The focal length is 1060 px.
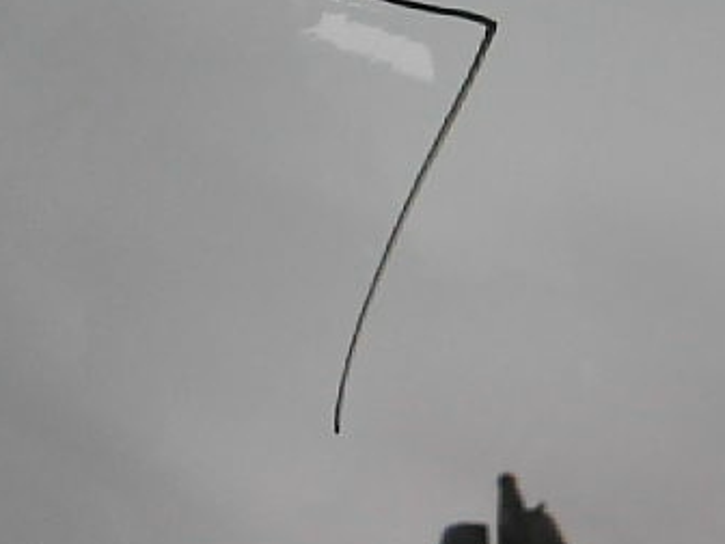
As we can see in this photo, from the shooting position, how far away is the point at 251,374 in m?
0.435

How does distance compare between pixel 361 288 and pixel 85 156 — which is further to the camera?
pixel 85 156

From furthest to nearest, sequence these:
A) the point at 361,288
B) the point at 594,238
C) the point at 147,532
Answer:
the point at 147,532
the point at 361,288
the point at 594,238

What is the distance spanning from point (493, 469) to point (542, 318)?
0.191 ft

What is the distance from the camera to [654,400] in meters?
0.358

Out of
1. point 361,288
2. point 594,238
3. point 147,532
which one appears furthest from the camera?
point 147,532

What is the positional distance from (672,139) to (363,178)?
0.120 meters

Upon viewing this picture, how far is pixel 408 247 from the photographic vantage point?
0.405 meters

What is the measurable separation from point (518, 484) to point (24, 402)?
0.763ft

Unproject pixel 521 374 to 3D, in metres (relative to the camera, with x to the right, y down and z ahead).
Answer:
(0.057, 0.037, 0.380)

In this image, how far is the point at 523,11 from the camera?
1.272 ft

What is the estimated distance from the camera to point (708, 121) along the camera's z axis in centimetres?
35.5

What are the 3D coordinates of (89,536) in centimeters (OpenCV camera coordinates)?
(-11.6, 11.4, 47.1)

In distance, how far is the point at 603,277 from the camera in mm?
369

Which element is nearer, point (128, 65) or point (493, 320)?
point (493, 320)

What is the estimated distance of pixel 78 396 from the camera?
0.475 m

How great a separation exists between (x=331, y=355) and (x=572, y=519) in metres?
0.114

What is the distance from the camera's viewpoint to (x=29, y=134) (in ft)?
1.612

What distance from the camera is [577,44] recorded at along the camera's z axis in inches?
14.87

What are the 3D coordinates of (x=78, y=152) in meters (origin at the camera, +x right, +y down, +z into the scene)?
(-0.121, -0.051, 0.478)

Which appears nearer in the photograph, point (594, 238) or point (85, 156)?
point (594, 238)

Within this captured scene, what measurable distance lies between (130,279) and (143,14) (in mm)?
112

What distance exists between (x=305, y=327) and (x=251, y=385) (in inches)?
1.34
